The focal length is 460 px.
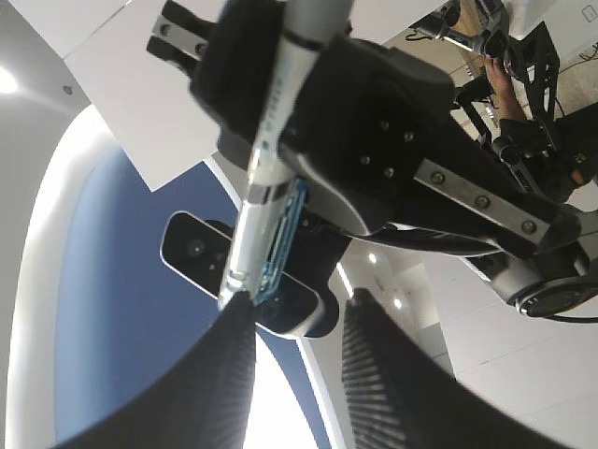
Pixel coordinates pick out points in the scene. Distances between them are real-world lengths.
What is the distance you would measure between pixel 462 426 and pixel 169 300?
8.251 feet

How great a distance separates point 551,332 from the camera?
2.585 metres

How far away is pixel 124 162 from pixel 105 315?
2.513 ft

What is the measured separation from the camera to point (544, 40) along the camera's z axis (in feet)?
4.834

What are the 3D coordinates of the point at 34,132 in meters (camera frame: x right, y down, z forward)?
(-1.513, -0.423, 2.621)

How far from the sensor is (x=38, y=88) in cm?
271.9

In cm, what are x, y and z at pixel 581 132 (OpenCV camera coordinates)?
(98.3, -26.1, 162.0)

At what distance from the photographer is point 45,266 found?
1.974 metres

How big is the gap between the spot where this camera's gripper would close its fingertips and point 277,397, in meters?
3.648

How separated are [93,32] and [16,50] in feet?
6.891

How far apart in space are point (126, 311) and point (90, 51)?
4.460 feet

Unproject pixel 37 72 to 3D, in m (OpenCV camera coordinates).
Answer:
(-1.563, -0.798, 2.745)

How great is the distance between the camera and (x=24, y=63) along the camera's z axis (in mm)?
2712

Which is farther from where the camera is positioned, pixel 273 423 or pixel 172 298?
pixel 273 423

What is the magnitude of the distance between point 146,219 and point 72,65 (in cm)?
136.6

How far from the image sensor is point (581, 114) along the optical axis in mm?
1671

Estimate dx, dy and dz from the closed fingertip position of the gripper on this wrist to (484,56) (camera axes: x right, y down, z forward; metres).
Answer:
(0.553, -0.478, 1.269)

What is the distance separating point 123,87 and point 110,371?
1355mm

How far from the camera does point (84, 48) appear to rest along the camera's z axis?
107.7 centimetres

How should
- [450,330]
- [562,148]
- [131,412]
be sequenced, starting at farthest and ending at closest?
[450,330], [562,148], [131,412]

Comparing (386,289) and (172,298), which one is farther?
(386,289)

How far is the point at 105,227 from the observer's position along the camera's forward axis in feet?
6.994

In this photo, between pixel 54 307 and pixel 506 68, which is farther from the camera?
pixel 54 307

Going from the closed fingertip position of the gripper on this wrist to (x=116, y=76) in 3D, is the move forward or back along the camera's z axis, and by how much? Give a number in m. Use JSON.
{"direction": "forward", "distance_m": 0.971}

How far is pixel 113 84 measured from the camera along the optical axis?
109.9 cm

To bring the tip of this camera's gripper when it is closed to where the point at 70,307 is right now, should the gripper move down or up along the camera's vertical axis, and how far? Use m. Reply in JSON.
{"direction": "down", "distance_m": 0.397}

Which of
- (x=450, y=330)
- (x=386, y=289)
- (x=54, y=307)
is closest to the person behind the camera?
(x=54, y=307)
